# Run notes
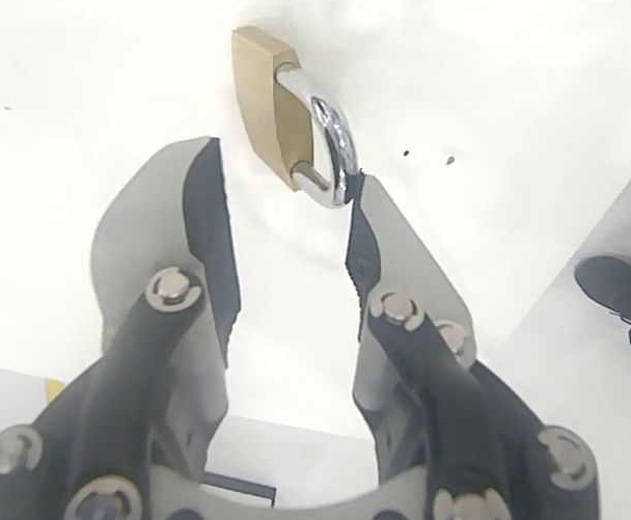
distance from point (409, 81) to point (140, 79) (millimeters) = 93
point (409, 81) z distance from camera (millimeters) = 163
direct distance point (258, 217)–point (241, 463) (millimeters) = 1881
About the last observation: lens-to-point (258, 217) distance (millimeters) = 208
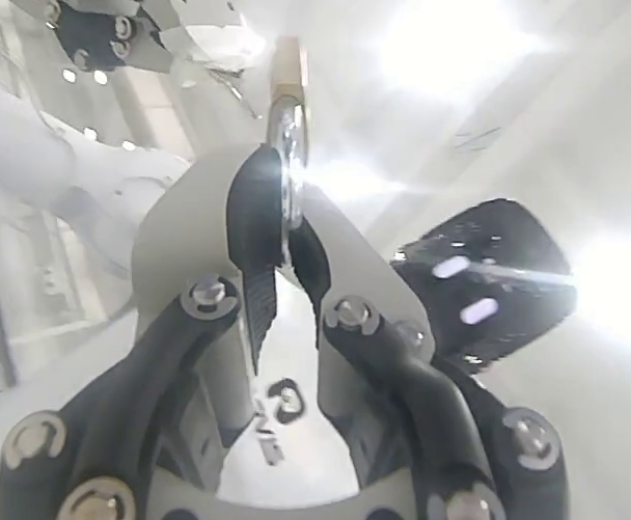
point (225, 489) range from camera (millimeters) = 363
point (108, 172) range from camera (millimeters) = 513
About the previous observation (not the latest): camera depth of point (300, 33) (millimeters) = 152
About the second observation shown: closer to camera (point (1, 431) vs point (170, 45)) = point (170, 45)
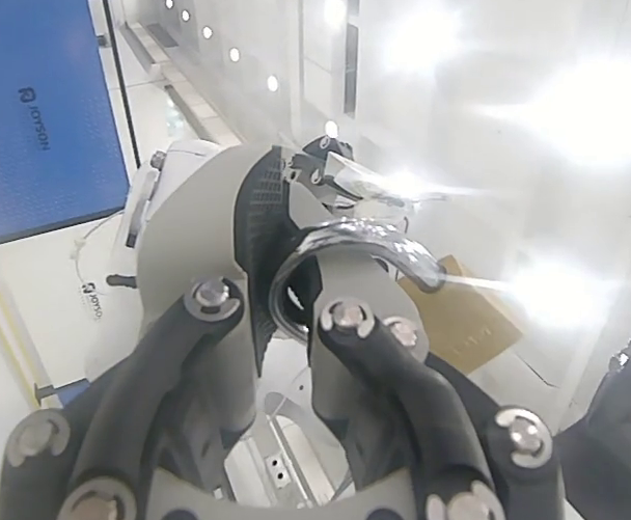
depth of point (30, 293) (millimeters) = 3347
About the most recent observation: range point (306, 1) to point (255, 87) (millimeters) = 2178
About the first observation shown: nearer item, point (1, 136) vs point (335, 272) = point (1, 136)
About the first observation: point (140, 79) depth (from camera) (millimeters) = 165
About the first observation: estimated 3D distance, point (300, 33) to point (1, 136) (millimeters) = 126
